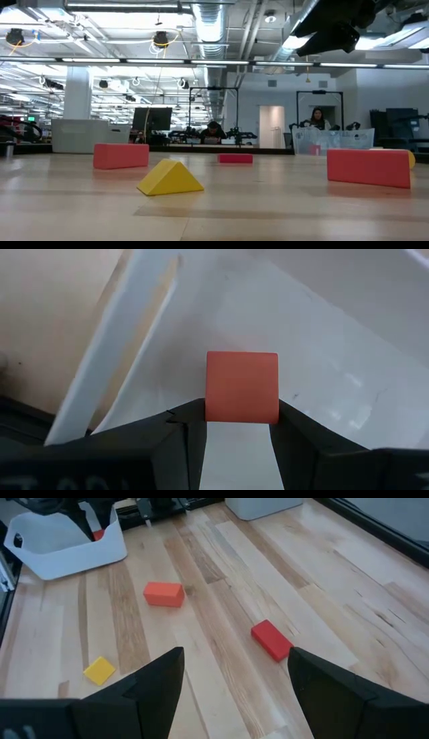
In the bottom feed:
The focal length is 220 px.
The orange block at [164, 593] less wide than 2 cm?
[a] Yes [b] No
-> [b]
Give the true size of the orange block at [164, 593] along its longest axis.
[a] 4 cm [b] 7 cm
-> [b]
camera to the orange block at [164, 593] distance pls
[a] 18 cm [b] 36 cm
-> [b]
